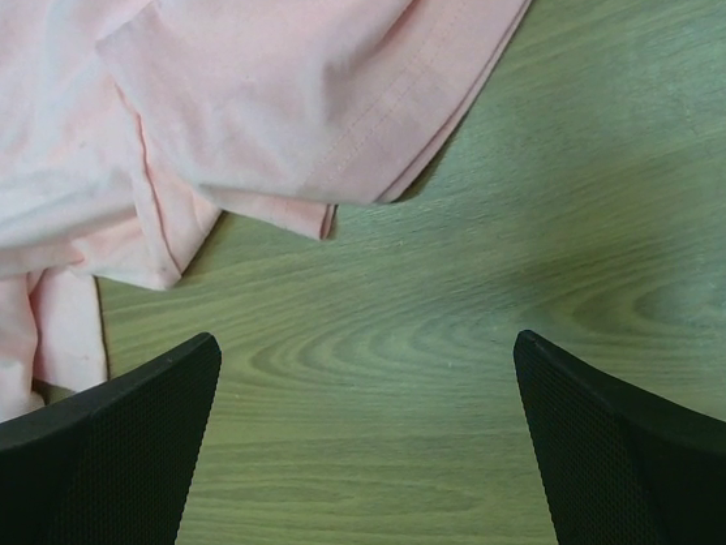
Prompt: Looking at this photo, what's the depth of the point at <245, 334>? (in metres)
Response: 0.260

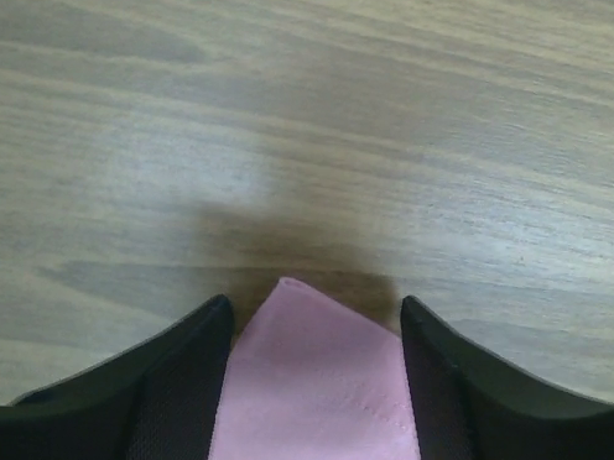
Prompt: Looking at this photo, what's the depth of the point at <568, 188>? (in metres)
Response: 0.151

